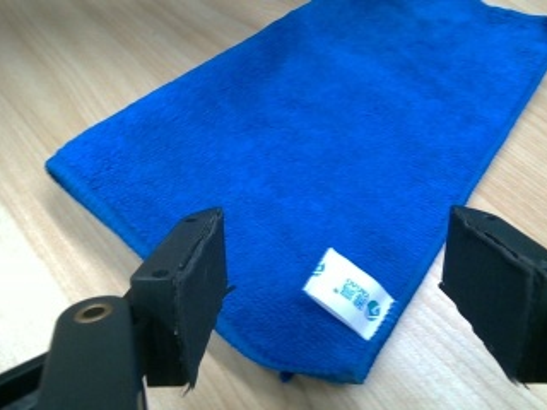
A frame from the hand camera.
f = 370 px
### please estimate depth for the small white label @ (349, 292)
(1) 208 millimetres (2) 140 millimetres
(2)

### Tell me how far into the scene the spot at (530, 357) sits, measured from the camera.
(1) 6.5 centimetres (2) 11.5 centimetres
(1)

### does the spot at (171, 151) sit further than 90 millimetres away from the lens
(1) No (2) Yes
(2)

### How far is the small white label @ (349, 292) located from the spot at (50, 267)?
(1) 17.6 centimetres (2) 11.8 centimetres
(2)

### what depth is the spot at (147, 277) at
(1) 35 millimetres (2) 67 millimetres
(2)

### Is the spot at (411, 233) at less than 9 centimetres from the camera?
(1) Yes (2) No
(2)

